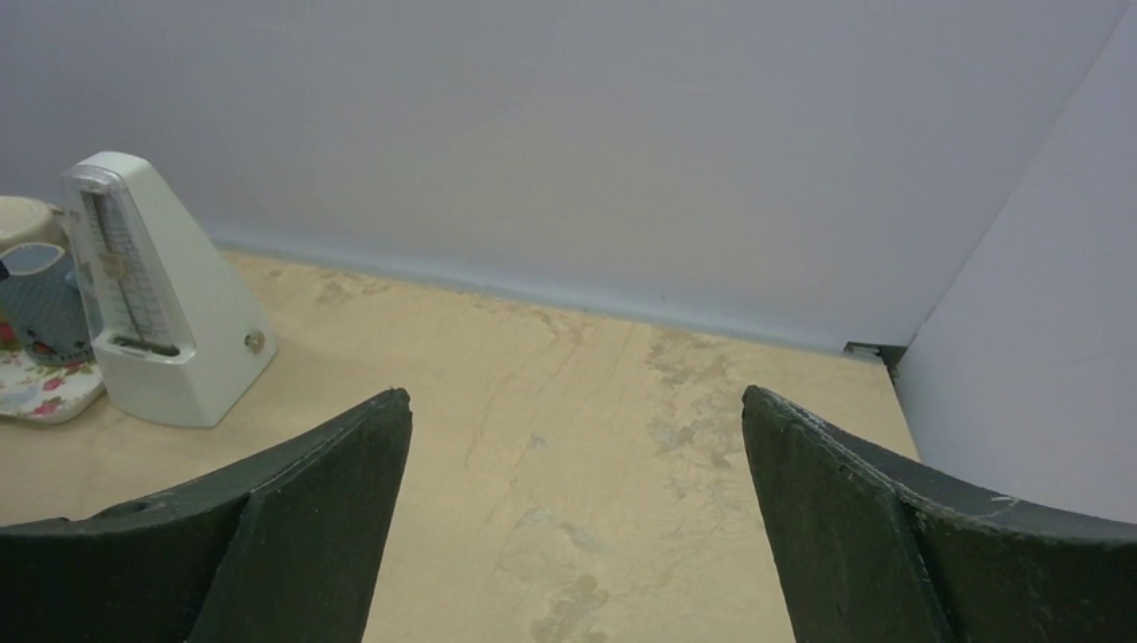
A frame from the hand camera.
The 3D distance between the grey ceramic mug seen at (x=40, y=300) and the white metronome seen at (x=183, y=340) comes to 5.4 in.
Side to side, the width of the white metronome is about 4.2 in.
Measured end to end, the white metronome is approximately 8.2 in.
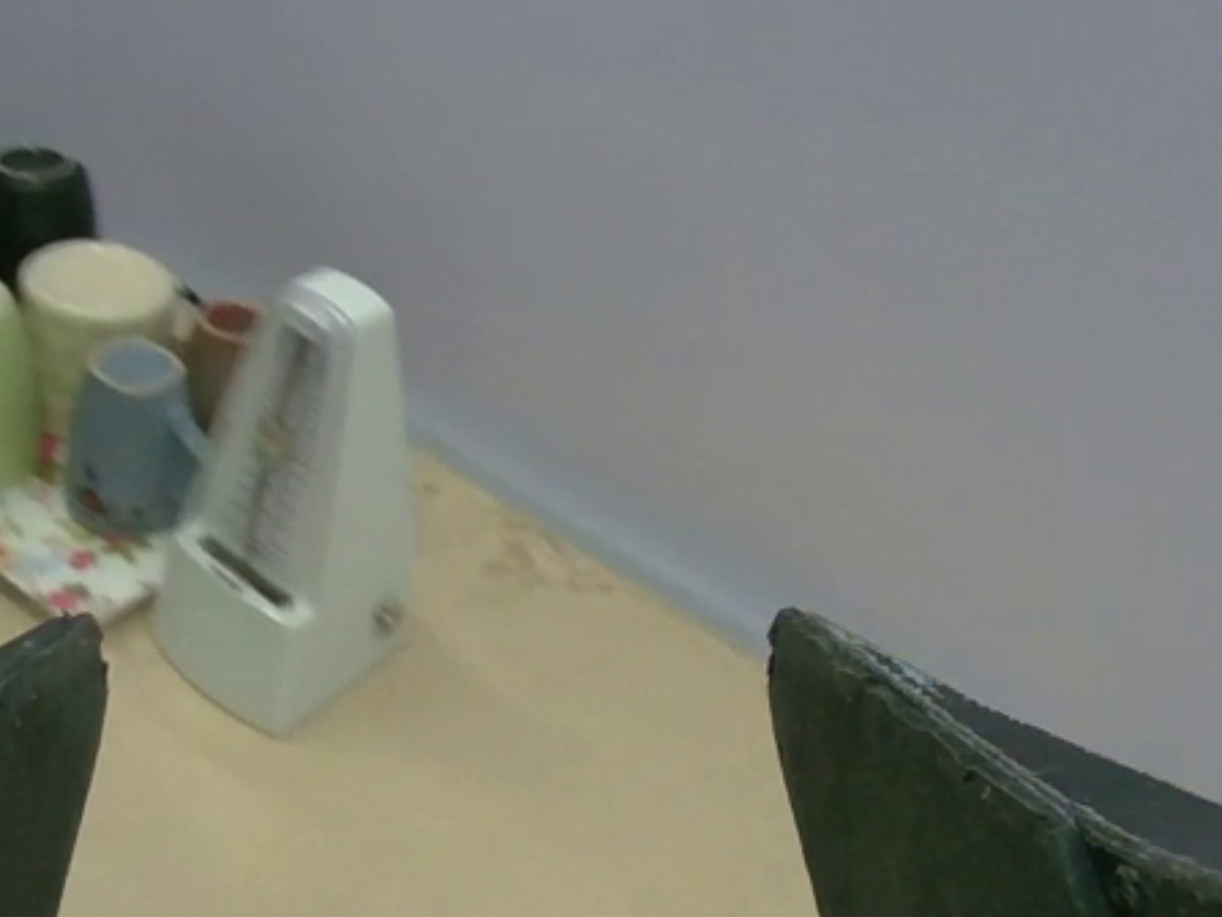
The 3D distance between the flowered tray seen at (x=69, y=571) and the blue-grey mug seen at (x=135, y=438) comes to 3.0 in.
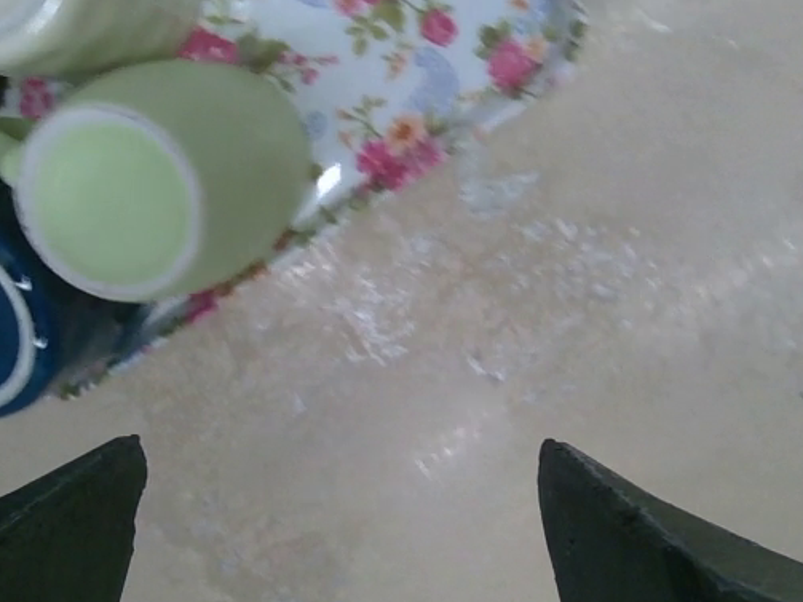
The 3D distance between the cream mug seen at (x=69, y=13) and the green mug seen at (x=157, y=176) comes to 2.3 in.
